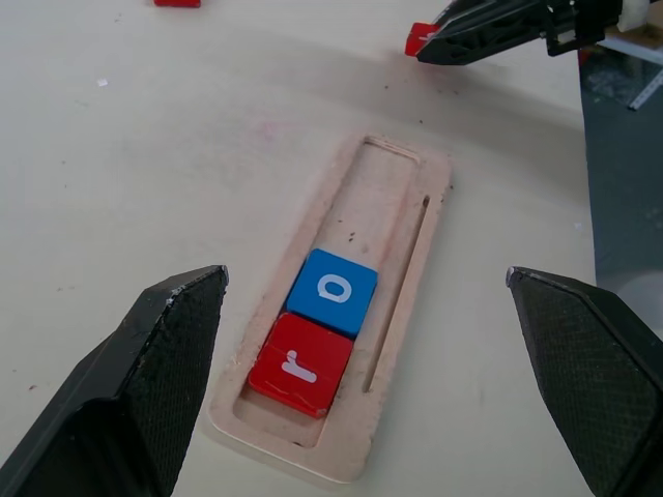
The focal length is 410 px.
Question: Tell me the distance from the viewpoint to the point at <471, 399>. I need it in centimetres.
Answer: 15.8

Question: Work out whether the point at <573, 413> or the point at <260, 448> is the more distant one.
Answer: point at <260, 448>

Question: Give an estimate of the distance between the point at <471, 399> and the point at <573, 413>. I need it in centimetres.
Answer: 8.7

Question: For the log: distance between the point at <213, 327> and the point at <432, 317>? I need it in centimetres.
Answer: 10.9

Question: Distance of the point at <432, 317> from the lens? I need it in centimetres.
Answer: 17.4

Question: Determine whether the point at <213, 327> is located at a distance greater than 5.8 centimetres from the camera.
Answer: yep

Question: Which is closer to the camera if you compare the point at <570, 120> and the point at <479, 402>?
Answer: point at <479, 402>

